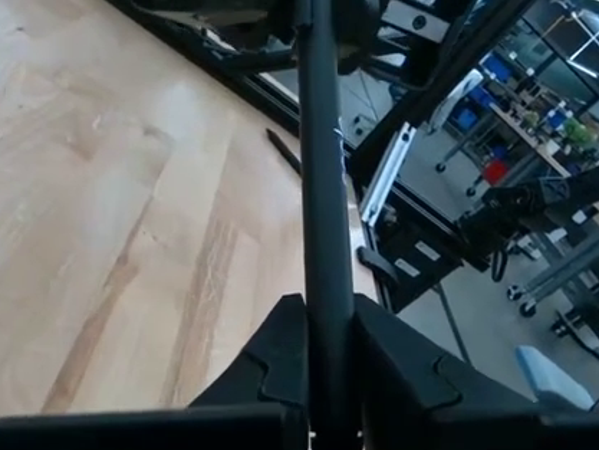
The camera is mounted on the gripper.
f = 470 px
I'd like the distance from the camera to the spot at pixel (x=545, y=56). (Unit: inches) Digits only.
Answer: 178.3
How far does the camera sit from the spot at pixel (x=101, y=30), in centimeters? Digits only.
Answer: 46.3
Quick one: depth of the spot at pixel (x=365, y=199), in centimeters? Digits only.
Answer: 58.6
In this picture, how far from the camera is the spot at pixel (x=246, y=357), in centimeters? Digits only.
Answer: 7.3
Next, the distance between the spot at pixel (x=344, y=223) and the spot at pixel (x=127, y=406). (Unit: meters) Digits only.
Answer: 0.163
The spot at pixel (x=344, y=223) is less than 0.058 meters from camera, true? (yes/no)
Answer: No
